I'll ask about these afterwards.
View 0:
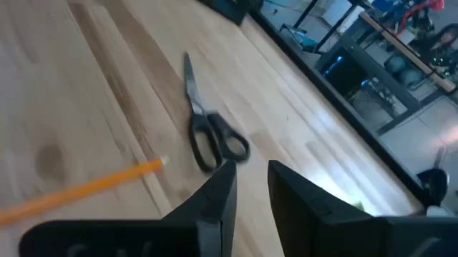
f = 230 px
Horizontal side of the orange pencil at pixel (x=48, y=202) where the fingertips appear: right
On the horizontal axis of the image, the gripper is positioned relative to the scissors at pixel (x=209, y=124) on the right.
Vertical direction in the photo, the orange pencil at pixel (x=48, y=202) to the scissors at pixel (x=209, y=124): up.
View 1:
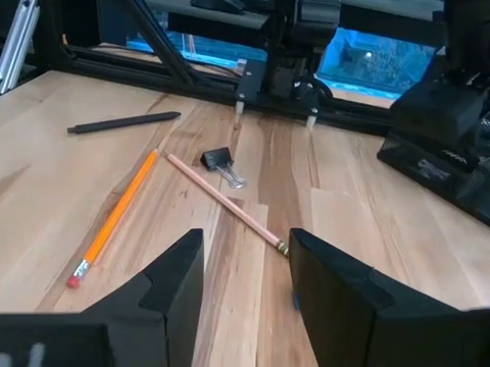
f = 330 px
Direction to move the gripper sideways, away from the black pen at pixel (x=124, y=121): right.
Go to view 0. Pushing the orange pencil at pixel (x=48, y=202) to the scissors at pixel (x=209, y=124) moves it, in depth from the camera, farther
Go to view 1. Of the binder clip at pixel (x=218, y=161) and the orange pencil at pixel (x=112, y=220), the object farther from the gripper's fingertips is the binder clip.
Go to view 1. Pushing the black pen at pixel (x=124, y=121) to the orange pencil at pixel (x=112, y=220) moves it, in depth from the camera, closer
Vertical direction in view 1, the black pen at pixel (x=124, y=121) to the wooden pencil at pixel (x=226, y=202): down.
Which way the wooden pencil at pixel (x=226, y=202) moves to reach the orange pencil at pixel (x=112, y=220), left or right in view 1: left.
